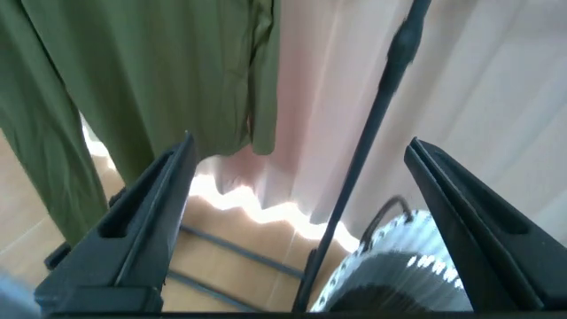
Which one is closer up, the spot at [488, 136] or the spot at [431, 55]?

the spot at [431, 55]

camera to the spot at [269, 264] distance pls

85.9 centimeters

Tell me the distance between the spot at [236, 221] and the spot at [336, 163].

37.7 centimeters

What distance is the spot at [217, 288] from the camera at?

79.8 centimeters

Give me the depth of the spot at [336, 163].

81.0 centimeters

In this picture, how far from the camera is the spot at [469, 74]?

57.3 centimeters

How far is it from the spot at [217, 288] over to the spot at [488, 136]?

78.1 centimeters

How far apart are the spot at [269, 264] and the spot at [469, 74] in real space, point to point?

69.4 centimeters

